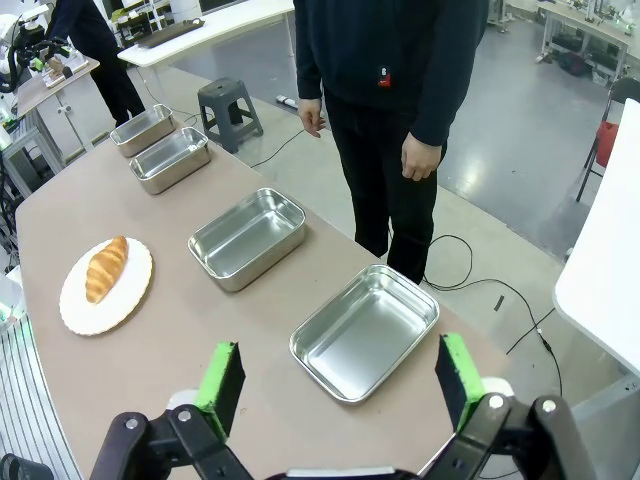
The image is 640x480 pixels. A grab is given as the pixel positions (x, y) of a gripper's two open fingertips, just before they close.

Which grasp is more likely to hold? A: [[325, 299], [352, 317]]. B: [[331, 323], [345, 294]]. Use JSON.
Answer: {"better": "A", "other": "finger_hits_object"}

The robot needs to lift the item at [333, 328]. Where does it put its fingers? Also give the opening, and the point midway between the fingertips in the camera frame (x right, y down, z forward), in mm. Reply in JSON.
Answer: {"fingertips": [[323, 298], [354, 318]], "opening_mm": 56, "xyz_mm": [26, 87, 509]}

